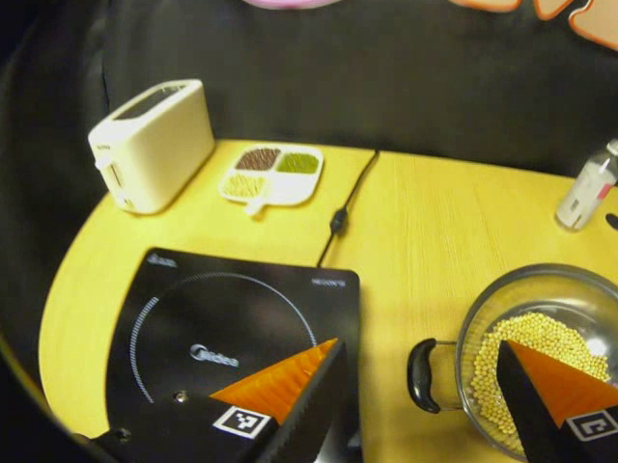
The range from the camera to point (x=516, y=285) is 25.9 cm.
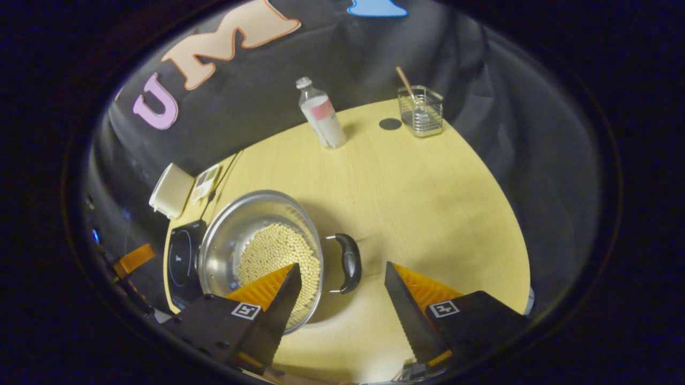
The range from the camera to point (x=293, y=95) is 38.9 cm.
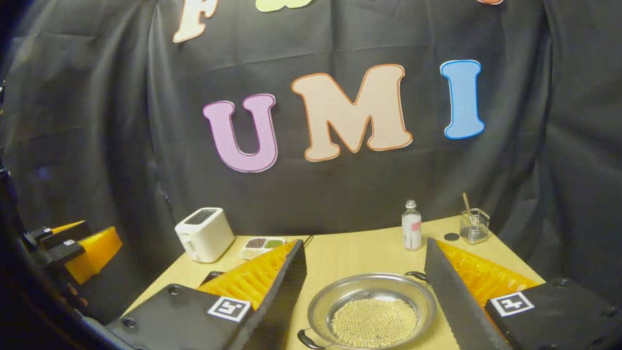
The range from the camera to point (x=271, y=202) is 93.3 cm.
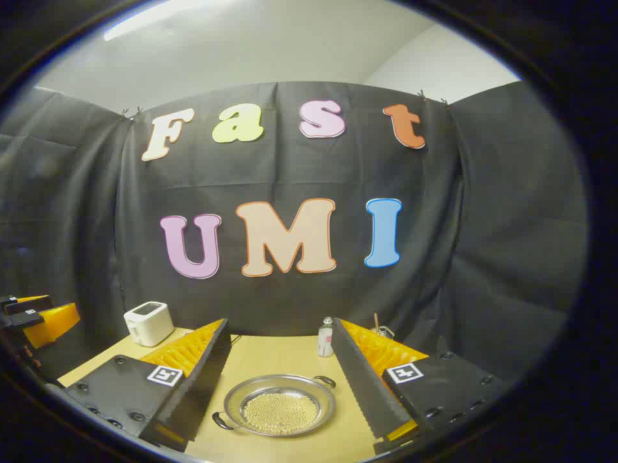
The range from the camera to point (x=215, y=303) is 76.3 cm.
